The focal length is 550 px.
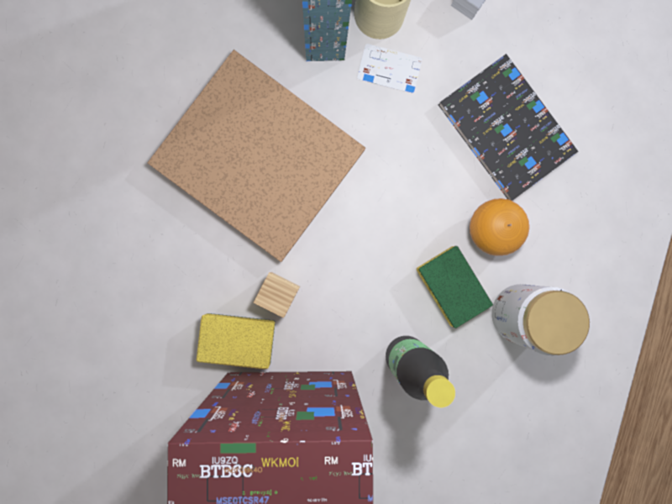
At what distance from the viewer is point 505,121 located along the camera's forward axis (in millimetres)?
799

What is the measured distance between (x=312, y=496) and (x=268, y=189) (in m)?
0.431

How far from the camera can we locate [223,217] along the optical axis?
2.547 ft

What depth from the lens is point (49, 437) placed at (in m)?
0.784

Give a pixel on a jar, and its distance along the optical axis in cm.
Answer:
(541,318), 67.5 cm

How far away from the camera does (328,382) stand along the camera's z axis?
720 millimetres

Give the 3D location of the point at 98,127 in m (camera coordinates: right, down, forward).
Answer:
(-0.341, -0.179, 0.796)

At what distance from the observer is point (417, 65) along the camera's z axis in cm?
81.1

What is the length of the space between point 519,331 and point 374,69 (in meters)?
0.422

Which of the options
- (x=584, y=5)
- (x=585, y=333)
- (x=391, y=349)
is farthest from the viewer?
(x=584, y=5)

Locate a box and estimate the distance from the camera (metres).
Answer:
(257, 155), 0.780 metres

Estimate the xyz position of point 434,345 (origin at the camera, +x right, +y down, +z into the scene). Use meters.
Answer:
(0.143, 0.136, 0.803)

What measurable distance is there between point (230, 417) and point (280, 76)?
491mm

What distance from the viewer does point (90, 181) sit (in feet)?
2.604

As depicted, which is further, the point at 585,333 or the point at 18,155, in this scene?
the point at 18,155

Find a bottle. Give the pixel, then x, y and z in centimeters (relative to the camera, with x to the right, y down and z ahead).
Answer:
[420,371], at (9.5, 13.5, 62.5)

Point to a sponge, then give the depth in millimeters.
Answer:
(235, 341), 763 millimeters

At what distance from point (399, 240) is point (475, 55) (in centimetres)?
29.5

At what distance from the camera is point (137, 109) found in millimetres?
798

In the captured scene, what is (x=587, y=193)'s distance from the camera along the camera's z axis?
81.5 centimetres

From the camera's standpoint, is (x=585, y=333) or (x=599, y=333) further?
(x=599, y=333)
